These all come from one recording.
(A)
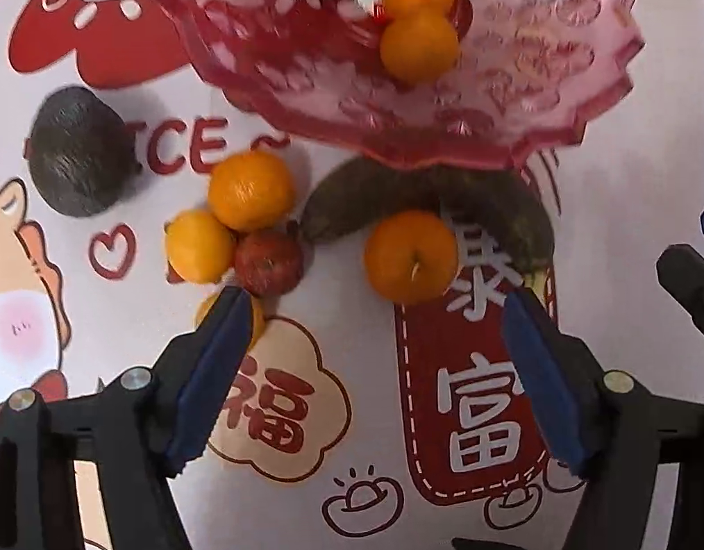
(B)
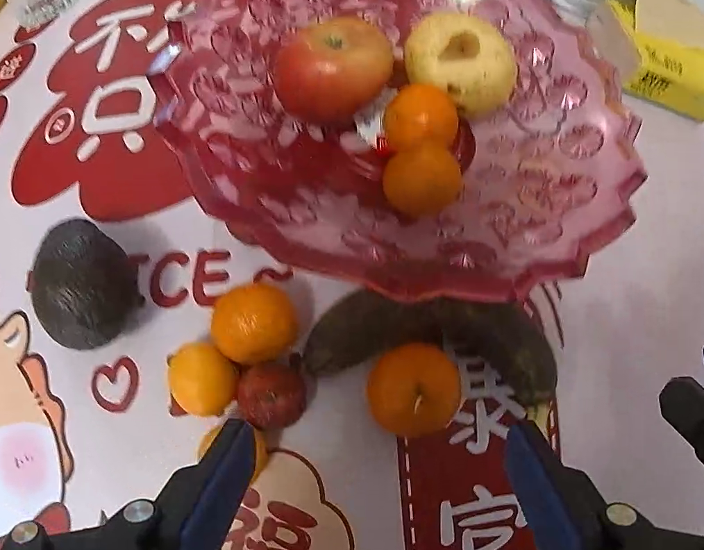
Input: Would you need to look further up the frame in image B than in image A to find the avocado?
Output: No.
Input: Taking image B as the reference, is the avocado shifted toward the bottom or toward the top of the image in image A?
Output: Toward the top.
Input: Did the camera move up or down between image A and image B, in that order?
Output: Up.
